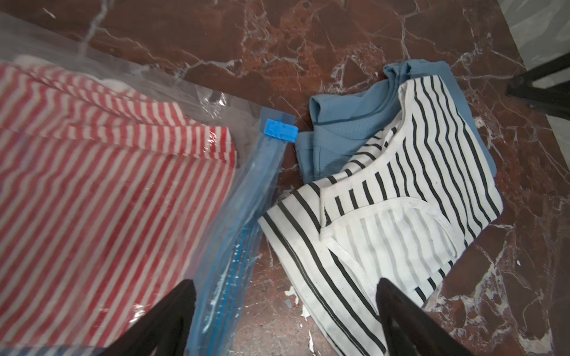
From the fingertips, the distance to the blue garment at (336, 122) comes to 17.8 centimetres.
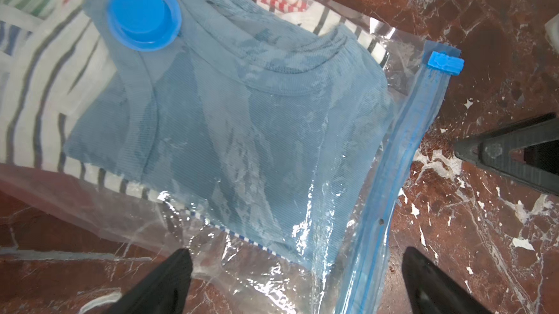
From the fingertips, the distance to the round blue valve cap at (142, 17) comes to 18.5 centimetres.
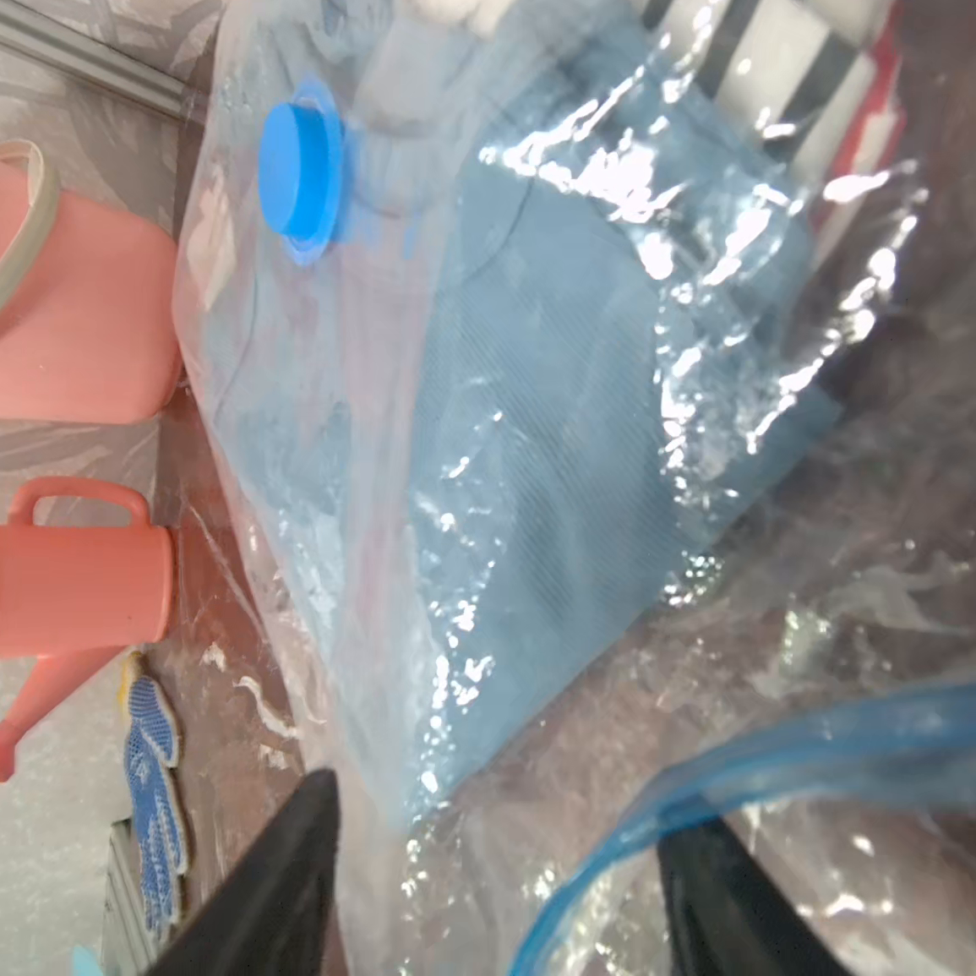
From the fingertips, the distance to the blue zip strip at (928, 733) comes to 7.4 centimetres.
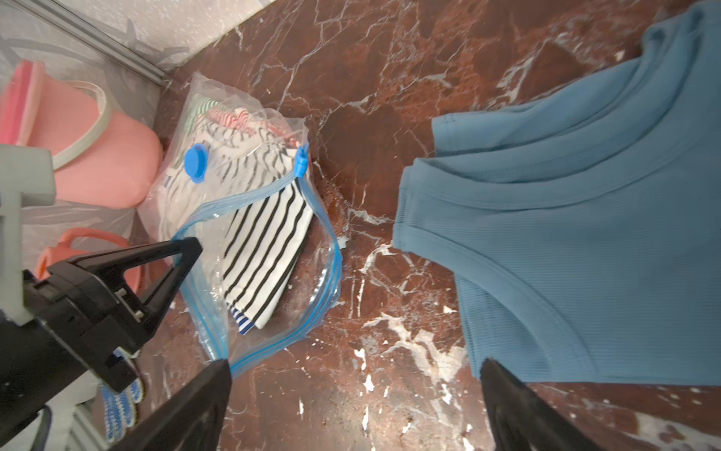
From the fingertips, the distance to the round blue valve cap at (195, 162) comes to 36.1 centimetres.
